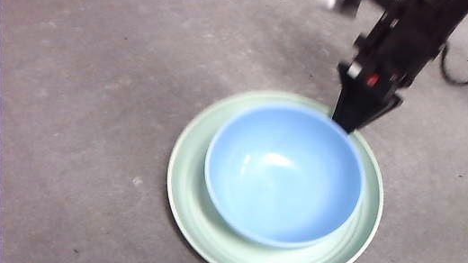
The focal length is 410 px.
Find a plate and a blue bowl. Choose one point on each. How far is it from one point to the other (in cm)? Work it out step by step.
Plate: pixel (247, 260), depth ~ 36.6 cm
Blue bowl: pixel (283, 167), depth ~ 43.2 cm
Difference in the image plane ~ 9.1 cm
Depth difference = 43.2 - 36.6 = 6.6 cm
Total distance = sqrt(difference in the image plane**2 + depth difference**2) = sqrt(9.1**2 + 6.6**2) = 11.2 cm
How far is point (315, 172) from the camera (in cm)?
42.5
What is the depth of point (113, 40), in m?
0.511
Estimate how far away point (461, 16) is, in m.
0.353
